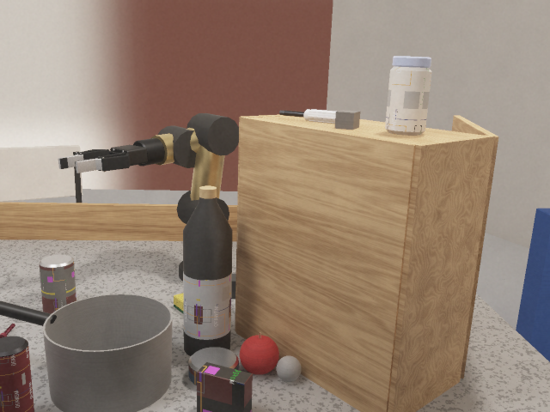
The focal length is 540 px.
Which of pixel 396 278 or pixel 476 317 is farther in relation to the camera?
pixel 476 317

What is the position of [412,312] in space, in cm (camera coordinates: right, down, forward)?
(19.8, 15.3, 77.9)

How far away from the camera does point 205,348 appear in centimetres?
95.0

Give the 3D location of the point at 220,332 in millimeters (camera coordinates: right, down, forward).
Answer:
(-99, 230, 978)

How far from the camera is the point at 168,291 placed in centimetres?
126.1

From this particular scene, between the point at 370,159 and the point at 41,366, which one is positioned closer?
the point at 370,159

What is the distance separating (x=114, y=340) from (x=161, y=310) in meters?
0.121

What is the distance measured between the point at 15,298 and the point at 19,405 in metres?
0.496

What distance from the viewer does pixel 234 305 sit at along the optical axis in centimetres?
119.9

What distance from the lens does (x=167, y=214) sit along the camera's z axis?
5.203ft

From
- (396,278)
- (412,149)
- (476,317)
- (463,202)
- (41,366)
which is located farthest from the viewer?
(476,317)

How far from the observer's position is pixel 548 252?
2212mm

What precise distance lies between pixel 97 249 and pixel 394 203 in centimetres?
102.5

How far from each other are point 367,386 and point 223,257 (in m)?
0.321

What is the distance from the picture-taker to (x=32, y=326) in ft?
3.526

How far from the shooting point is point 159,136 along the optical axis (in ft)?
4.056

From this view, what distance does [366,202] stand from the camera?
78.0cm
